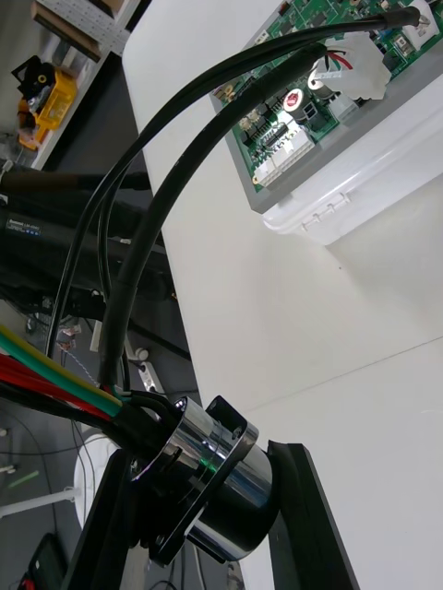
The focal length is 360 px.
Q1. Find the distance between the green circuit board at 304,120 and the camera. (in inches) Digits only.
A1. 11.1

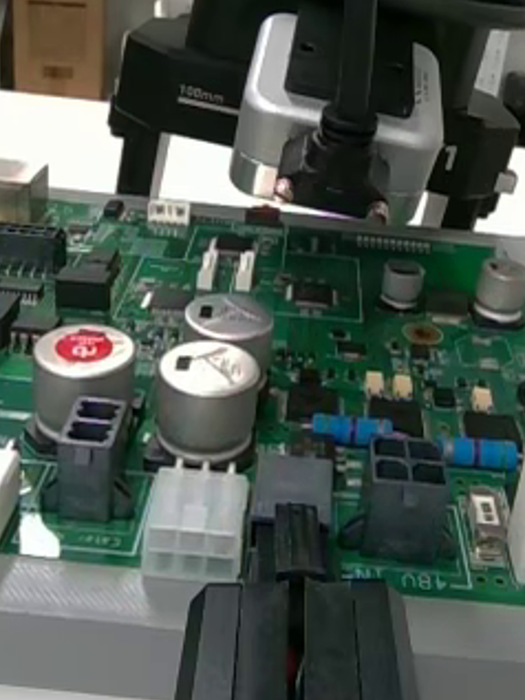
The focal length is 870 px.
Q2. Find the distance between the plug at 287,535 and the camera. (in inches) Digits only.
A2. 4.9

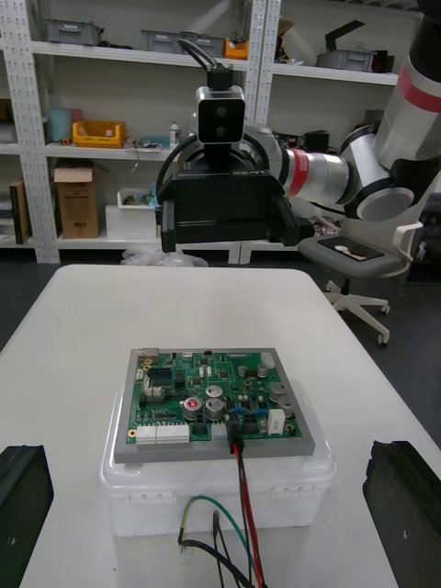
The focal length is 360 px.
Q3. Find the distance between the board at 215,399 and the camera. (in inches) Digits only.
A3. 15.3

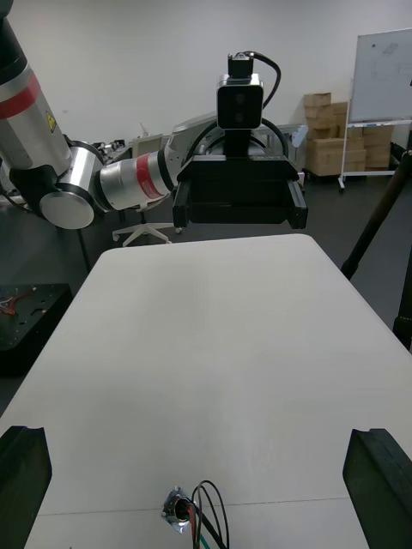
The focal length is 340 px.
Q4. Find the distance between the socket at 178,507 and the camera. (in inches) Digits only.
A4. 14.5

